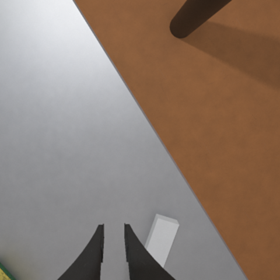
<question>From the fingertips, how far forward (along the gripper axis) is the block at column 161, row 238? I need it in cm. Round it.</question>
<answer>15 cm</answer>
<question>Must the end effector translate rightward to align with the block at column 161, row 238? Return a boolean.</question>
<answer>True</answer>
